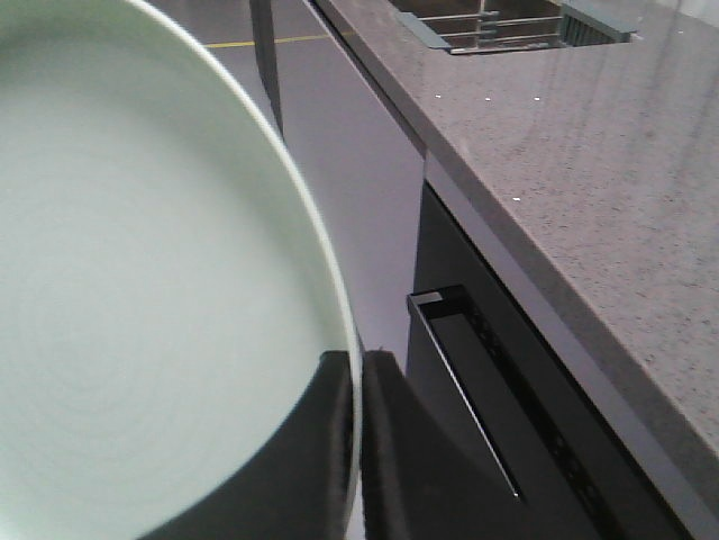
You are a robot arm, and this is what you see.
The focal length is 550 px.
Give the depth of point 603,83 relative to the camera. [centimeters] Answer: 78.0 cm
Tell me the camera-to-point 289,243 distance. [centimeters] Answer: 13.6 cm
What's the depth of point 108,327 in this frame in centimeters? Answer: 15.2 cm
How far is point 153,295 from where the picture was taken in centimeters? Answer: 14.8 cm
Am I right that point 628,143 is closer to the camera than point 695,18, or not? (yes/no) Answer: Yes
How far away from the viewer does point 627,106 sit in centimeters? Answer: 72.0 cm
